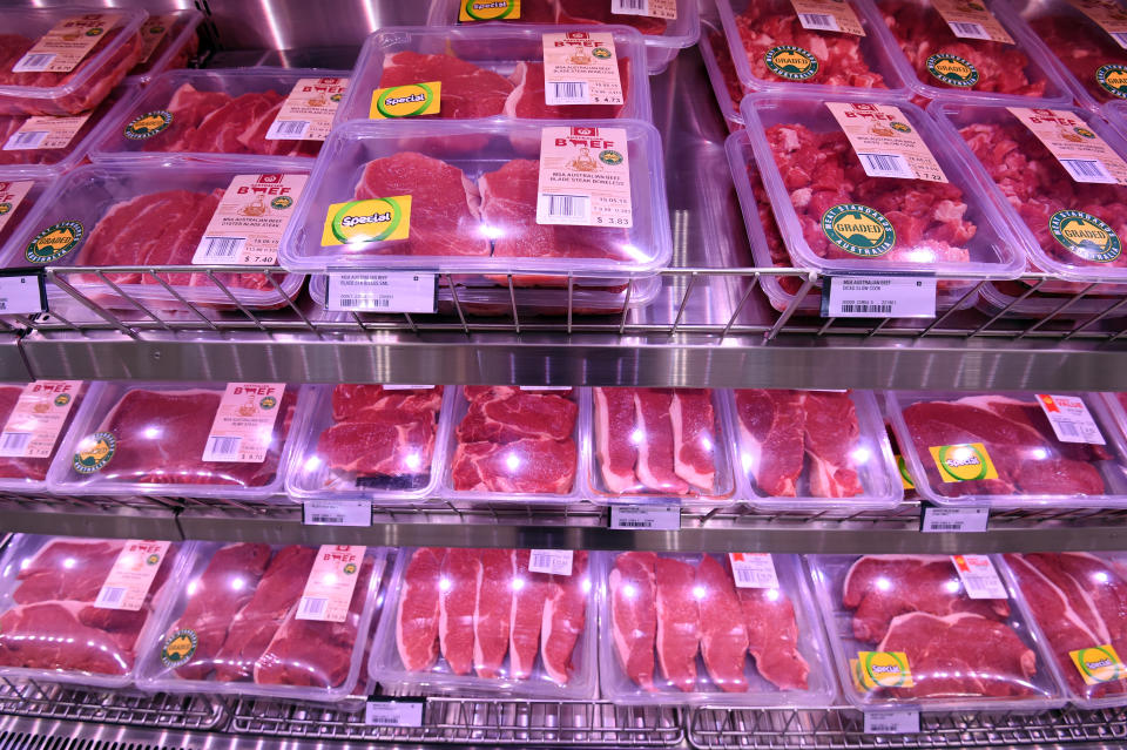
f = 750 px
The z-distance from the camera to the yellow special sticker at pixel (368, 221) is 453 mm.
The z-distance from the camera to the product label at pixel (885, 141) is 517 mm.
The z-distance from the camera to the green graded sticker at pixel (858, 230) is 457 mm.
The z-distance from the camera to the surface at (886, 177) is 500 mm.
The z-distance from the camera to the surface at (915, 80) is 594 mm.
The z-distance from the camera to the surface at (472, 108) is 540 mm.
